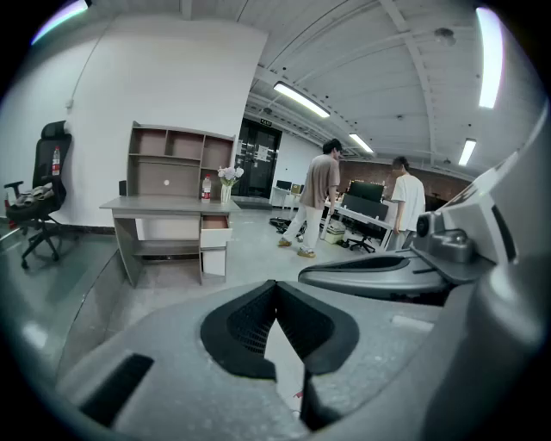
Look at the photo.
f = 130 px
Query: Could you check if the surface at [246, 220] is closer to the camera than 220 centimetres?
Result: no
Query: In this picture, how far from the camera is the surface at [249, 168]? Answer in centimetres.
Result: 382.3
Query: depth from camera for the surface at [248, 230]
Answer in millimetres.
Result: 2360
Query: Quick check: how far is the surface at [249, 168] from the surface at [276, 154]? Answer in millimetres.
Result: 1035
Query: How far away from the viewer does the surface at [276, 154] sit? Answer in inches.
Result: 158.6
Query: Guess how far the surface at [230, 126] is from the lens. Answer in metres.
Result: 1.033
